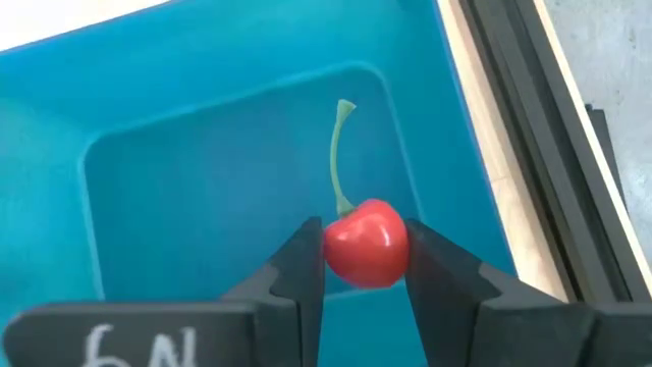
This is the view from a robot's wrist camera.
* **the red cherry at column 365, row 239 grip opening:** 24 mm
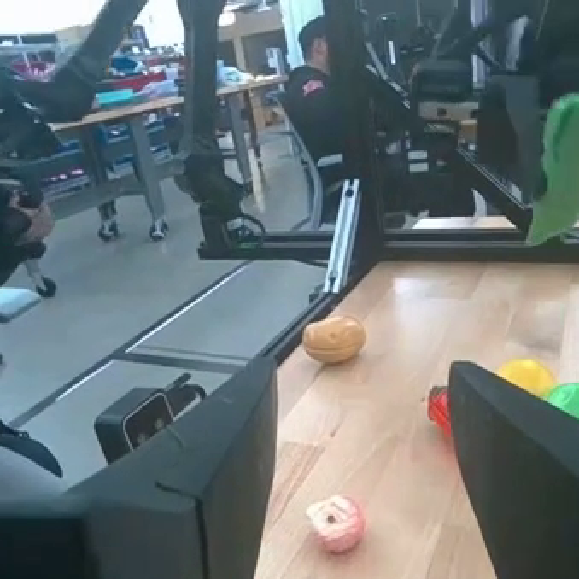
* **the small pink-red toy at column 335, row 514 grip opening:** 29 mm
